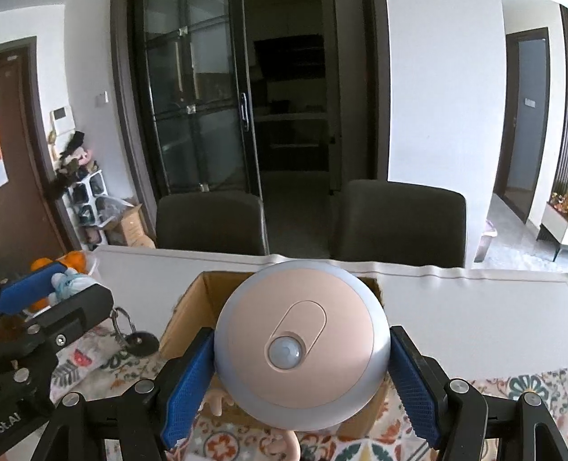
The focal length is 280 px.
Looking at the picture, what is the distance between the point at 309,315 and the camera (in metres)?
0.094

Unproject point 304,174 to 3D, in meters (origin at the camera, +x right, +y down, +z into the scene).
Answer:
(0.256, -0.702, 3.433)

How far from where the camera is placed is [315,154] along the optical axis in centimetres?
323.1

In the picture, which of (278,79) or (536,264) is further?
(278,79)

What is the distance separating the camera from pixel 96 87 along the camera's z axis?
1.395 meters

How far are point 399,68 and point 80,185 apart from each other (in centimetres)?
205.1

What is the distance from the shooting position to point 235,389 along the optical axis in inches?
3.46

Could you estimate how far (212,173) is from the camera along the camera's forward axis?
1.690m

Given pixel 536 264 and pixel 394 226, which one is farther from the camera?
pixel 536 264

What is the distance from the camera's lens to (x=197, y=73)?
54.06 inches

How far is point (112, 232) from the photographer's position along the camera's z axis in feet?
5.636

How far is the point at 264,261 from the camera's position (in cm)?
64.8

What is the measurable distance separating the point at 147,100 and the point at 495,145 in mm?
2021

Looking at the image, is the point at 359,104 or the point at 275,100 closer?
the point at 359,104

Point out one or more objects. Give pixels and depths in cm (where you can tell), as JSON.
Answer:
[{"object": "tile-patterned cloth", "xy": [567, 407]}, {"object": "white dining table", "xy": [500, 308], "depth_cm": 41.9}, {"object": "brown entrance door", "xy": [21, 139]}]

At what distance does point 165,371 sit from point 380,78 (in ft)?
4.414

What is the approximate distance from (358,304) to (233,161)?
1608 mm

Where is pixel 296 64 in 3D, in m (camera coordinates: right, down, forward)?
(0.118, -1.952, 2.822)
